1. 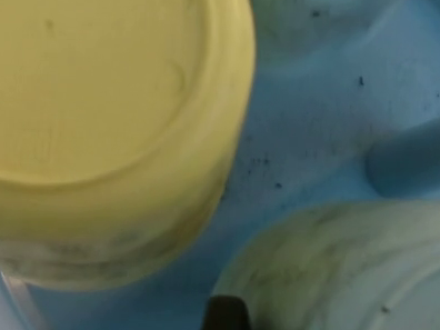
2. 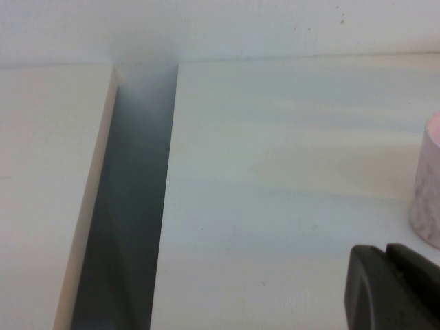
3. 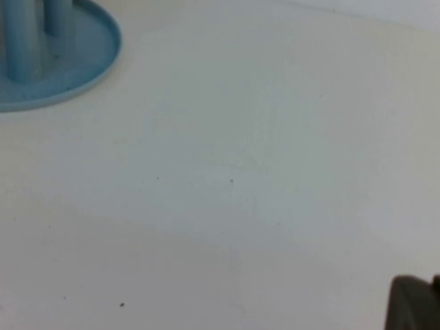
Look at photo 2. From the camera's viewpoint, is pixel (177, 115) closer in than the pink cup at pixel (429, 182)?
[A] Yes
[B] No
B
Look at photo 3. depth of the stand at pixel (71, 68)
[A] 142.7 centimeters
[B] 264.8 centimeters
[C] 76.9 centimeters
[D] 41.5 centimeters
D
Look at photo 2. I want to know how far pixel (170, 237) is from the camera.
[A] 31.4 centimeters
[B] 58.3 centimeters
A
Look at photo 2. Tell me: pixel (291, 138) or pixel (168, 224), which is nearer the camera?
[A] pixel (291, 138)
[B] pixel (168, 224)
B
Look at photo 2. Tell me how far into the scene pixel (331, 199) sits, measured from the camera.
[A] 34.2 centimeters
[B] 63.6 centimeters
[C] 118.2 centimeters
A
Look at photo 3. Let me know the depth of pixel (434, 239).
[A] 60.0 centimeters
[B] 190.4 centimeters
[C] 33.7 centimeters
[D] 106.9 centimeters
C
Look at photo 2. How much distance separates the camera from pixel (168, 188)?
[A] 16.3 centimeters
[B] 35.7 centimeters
B
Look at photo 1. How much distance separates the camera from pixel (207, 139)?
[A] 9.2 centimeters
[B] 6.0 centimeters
A
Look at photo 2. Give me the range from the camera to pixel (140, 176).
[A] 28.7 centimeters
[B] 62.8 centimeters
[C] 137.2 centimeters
B
